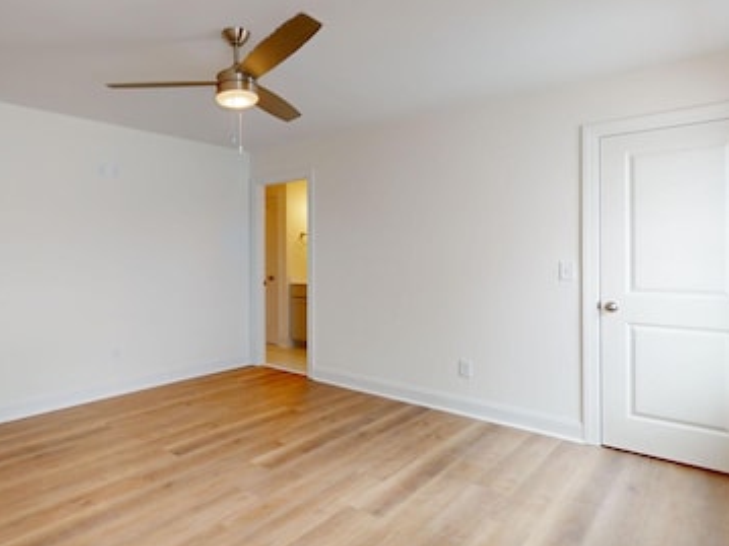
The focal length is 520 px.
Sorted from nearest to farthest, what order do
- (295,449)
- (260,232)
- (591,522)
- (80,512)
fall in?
(80,512) → (591,522) → (295,449) → (260,232)

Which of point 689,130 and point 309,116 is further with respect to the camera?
point 309,116

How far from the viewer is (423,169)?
4388 mm

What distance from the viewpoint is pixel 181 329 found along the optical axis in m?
4.84

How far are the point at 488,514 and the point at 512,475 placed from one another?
54 centimetres

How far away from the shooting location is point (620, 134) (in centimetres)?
363

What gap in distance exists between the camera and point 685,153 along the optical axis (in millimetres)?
3469

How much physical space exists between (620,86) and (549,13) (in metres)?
1.22

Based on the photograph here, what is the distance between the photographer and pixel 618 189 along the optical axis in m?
3.66

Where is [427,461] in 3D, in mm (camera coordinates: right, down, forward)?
(330, 1128, 3312)

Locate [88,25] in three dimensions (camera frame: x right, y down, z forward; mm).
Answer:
(-1339, -1207, 2244)

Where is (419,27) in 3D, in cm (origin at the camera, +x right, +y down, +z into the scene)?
(24, -122, 263)

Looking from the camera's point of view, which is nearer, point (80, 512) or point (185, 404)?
point (80, 512)

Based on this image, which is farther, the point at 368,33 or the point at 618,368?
the point at 618,368

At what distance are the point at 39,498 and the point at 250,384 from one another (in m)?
2.45

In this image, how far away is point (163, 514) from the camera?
2.39 m

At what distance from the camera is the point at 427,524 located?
256 centimetres

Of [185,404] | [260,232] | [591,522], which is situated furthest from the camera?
[260,232]

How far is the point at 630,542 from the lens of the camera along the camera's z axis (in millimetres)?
2595

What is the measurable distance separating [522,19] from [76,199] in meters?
3.40

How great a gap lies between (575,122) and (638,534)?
95.4 inches

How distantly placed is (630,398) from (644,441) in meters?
0.25

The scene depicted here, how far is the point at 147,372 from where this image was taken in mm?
4502
